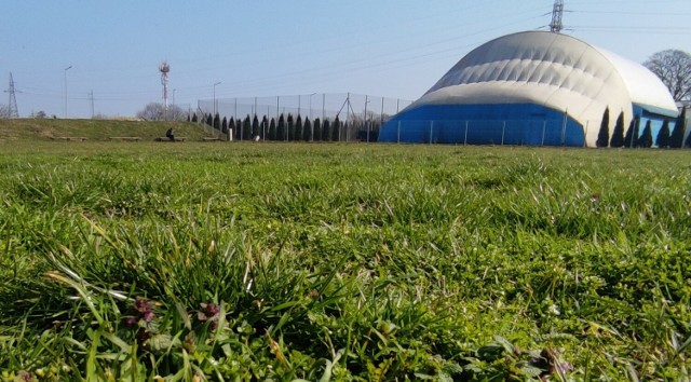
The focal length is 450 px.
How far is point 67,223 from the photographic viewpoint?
2.22 meters

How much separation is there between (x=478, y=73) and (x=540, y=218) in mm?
48561

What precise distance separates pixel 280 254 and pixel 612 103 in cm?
4517

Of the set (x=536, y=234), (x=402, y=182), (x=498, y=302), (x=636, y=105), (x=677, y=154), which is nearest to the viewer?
(x=498, y=302)

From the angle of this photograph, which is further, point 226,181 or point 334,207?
point 226,181

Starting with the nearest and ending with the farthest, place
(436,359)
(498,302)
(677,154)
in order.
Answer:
(436,359) → (498,302) → (677,154)

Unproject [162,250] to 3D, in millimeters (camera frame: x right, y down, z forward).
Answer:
(-614, 201, 1511)

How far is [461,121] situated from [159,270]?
40.3 meters

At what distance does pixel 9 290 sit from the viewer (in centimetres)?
138

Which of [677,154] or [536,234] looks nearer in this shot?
[536,234]

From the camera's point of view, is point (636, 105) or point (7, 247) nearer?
point (7, 247)

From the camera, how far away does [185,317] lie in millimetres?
1132

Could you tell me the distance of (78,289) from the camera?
3.94ft

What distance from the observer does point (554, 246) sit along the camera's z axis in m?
2.06

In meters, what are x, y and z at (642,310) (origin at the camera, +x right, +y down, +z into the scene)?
(1.02, 0.41, 1.54)

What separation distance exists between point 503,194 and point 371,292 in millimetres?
2184

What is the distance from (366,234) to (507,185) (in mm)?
2332

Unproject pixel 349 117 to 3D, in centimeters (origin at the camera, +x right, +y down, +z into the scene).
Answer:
(40, -775, 4719)

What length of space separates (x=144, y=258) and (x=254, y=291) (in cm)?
41

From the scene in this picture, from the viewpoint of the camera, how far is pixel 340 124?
4384 cm

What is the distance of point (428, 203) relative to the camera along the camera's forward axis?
279 cm

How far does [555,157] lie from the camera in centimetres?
1134

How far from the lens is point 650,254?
6.15 feet
